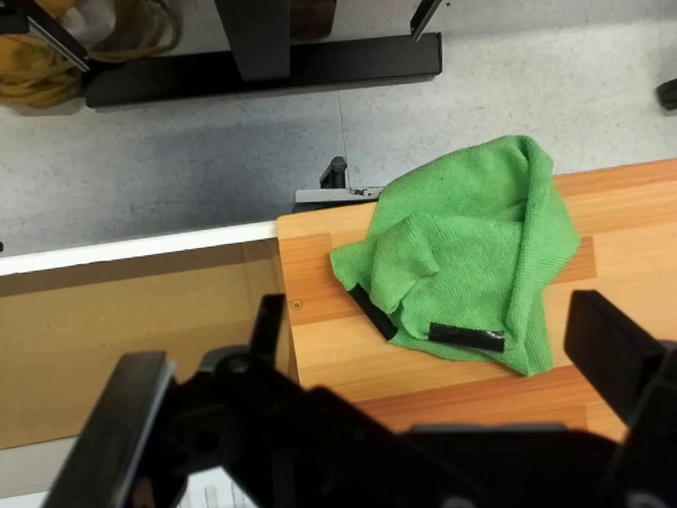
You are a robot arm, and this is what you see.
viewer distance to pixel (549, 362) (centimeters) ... 36.0
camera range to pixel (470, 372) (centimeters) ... 37.2
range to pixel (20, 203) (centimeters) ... 89.4
